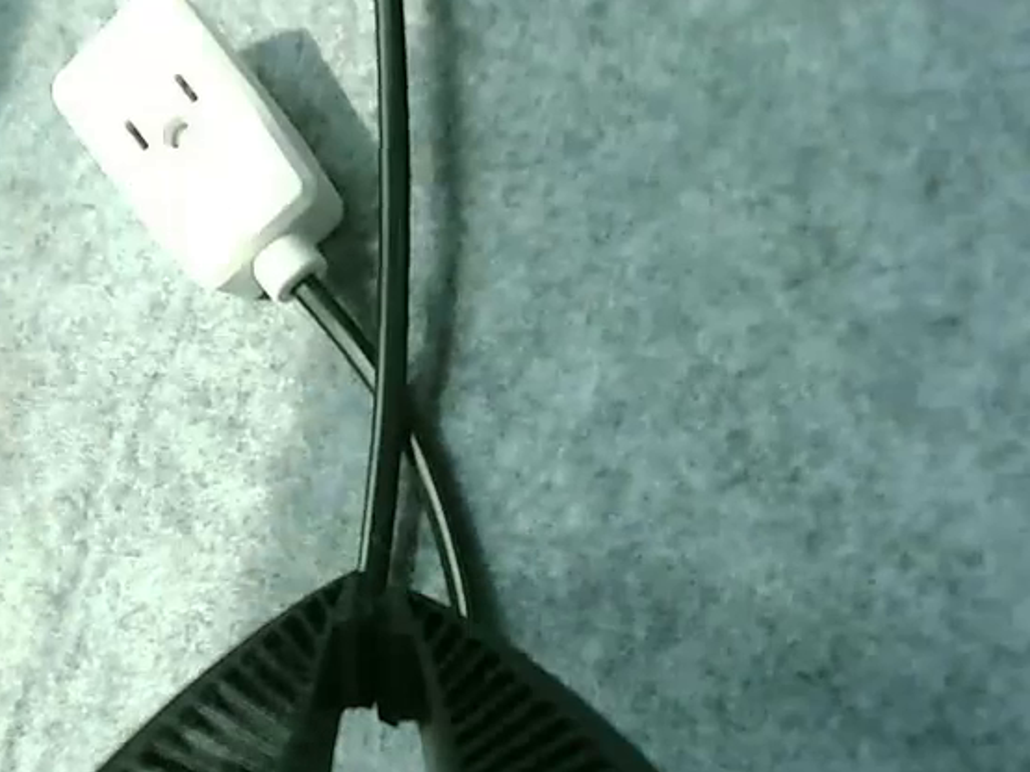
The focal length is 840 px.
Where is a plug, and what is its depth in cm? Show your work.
Location: (190, 138)
Endpoints: (133, 207), (271, 101)
Span in the image = √((271 - 133)² + (207 - 101)²) = 174 px
Actual span ≈ 3.1 cm
Depth = focal length · actual span / span in the image = 840 · 3.1 / 174 = 15.0 cm
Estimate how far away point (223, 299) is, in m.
0.173
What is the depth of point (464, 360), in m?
0.151
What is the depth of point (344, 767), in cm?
14.9
